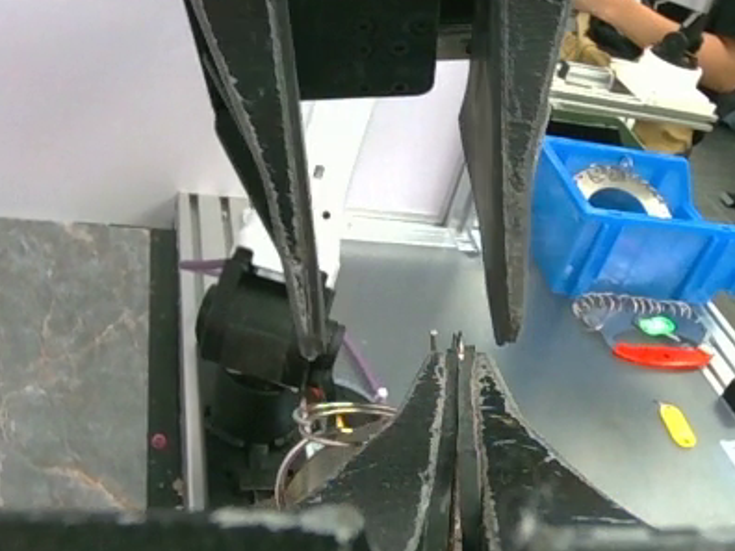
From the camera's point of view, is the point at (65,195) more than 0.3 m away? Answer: yes
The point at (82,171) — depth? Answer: roughly 0.785 m
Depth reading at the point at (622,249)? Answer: roughly 0.796 m
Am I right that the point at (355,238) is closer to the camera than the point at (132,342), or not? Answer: no
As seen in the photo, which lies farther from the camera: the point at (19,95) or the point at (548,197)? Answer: the point at (548,197)
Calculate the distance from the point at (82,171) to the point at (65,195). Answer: roughly 0.030 m
